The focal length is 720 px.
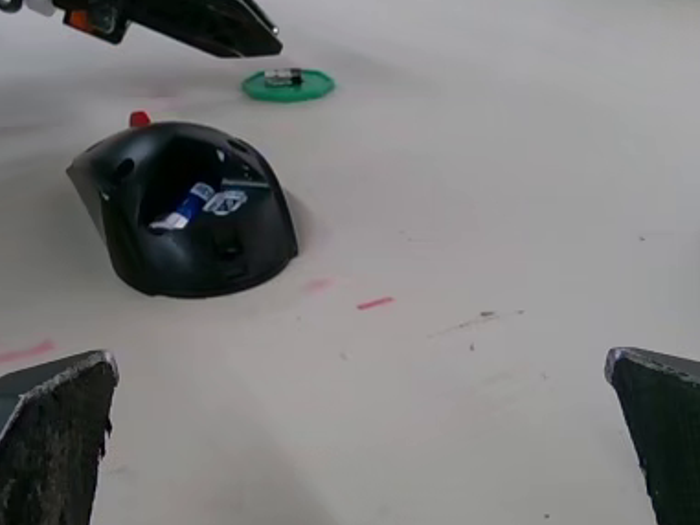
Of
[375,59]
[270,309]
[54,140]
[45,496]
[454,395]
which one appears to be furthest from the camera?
[375,59]

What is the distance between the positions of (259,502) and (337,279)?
0.094m

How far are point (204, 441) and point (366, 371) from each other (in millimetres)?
48

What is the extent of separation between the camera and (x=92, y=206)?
0.246 meters

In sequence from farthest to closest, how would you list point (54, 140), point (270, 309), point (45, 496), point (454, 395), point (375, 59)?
point (375, 59)
point (54, 140)
point (270, 309)
point (454, 395)
point (45, 496)

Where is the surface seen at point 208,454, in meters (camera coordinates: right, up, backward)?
(-0.034, -0.046, -0.166)

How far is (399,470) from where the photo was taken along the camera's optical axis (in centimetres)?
16.1

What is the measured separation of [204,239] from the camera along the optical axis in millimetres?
223

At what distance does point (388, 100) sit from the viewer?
1.256 feet

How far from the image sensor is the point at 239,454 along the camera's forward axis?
0.166 metres

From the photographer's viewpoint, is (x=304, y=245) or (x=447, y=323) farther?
(x=304, y=245)

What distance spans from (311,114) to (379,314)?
0.171 meters

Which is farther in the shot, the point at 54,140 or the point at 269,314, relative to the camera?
the point at 54,140

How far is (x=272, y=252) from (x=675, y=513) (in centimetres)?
16.5

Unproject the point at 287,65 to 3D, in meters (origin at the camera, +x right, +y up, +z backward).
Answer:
(-0.038, 0.118, -0.441)

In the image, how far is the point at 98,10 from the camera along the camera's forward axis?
335mm

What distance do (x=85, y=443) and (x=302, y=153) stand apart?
0.241 metres

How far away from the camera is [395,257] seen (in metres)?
0.245

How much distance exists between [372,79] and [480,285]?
0.716ft

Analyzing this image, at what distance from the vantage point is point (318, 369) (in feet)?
0.637

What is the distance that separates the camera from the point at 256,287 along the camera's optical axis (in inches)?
9.08

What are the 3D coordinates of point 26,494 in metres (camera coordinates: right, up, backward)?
(-0.032, -0.023, -0.067)
